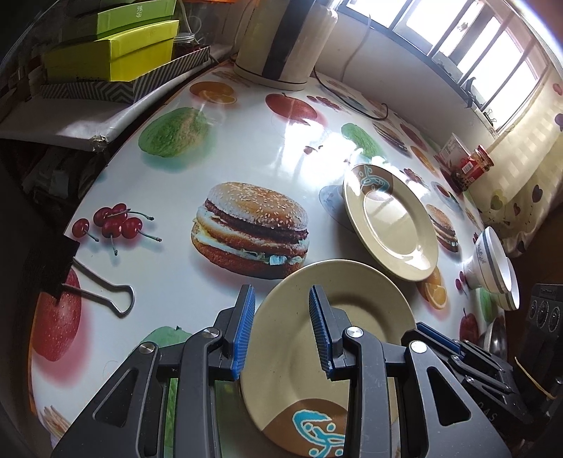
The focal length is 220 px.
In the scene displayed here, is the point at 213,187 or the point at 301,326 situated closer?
the point at 301,326

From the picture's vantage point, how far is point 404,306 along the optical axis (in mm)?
151

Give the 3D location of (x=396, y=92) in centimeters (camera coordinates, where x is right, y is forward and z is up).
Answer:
(34.2, 46.1, 42.4)

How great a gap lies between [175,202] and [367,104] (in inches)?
20.13

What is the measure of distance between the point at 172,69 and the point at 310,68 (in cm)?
23.9

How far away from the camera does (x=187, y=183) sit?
0.17 metres

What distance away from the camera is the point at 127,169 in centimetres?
15.7

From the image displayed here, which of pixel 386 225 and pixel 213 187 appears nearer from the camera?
pixel 213 187

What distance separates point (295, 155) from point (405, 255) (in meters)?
0.16

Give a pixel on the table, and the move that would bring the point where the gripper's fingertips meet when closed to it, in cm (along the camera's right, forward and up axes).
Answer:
(169, 183), offset (-9.5, 3.5, 8.0)

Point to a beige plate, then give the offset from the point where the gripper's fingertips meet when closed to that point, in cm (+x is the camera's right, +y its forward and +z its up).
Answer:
[292,366], offset (0.8, -1.2, -4.7)

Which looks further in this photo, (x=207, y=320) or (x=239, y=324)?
(x=207, y=320)

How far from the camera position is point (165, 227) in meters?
0.15

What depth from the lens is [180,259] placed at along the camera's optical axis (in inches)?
5.61

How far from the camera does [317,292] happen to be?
108 mm

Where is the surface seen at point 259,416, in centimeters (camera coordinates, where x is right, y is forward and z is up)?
(-1.1, 9.0, -10.1)

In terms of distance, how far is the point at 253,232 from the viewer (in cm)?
17.1

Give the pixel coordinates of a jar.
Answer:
(472, 162)

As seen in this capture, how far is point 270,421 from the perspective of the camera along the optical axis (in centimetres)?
9.1

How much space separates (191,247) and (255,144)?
13.3 centimetres

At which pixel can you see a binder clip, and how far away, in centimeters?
(106, 292), 11.1 centimeters
